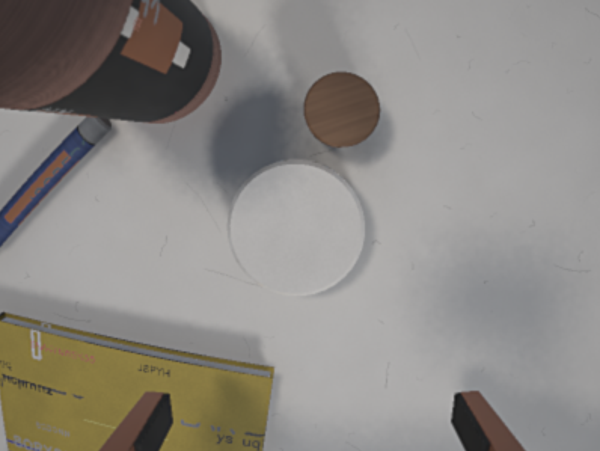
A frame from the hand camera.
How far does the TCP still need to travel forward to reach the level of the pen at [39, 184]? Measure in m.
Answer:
Roughly 0.047 meters
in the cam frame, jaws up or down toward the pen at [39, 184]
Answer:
Up
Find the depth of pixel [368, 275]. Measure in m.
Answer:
Roughly 0.183 meters
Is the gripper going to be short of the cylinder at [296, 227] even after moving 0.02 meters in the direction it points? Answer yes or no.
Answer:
Yes
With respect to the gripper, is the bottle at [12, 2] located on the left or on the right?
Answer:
Left
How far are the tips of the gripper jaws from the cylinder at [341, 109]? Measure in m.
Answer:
Roughly 0.091 meters
